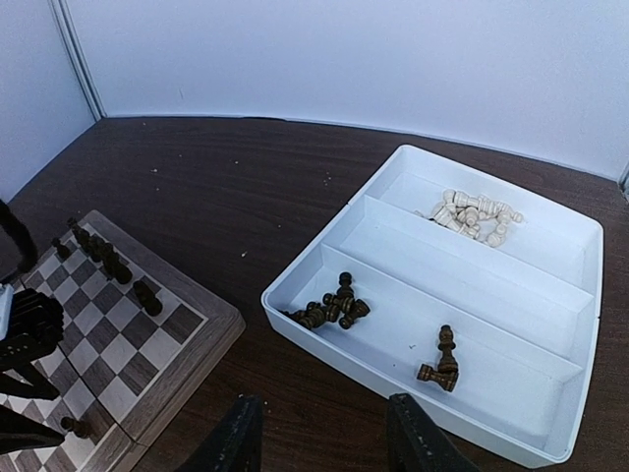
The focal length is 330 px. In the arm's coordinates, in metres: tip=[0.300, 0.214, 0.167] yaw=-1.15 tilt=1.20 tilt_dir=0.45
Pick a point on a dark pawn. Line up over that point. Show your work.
Dark pawn: pixel (64, 251)
Where the gripper would land: (342, 461)
Offset right in the image ≈ -0.326 m
Offset up in the image ≈ 0.191 m
Image right, in the arm's axes = (cos(yaw), sin(yaw)) = (cos(-1.15), sin(-1.15)) = (0.408, -0.913)
Image up, in the arm's axes = (-sin(yaw), cos(yaw)) = (0.913, 0.408)
Move = offset right * image right + offset up * image up = -0.326 * (0.408, -0.913) + 0.191 * (0.913, 0.408) = (0.041, 0.376) m
Goal = tip + move = (0.300, 0.214) + (0.041, 0.376) = (0.341, 0.590) m
Distance to move = sqrt(0.041^2 + 0.376^2) = 0.378 m
Lined up already (within 0.02 m)? 0.378 >= 0.02, so no
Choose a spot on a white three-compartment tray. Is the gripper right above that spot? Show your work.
White three-compartment tray: pixel (518, 302)
Where the gripper would land: (342, 461)
Offset right in the image ≈ 0.176 m
Offset up in the image ≈ 0.122 m
Image right, in the arm's axes = (cos(yaw), sin(yaw)) = (cos(-1.15), sin(-1.15)) = (0.408, -0.913)
Image up, in the arm's axes = (-sin(yaw), cos(yaw)) = (0.913, 0.408)
Move = offset right * image right + offset up * image up = 0.176 * (0.408, -0.913) + 0.122 * (0.913, 0.408) = (0.183, -0.111) m
Goal = tip + move = (0.300, 0.214) + (0.183, -0.111) = (0.483, 0.103) m
Distance to move = sqrt(0.183^2 + (-0.111)^2) = 0.214 m
Lined up (within 0.02 m)? 0.214 >= 0.02, so no
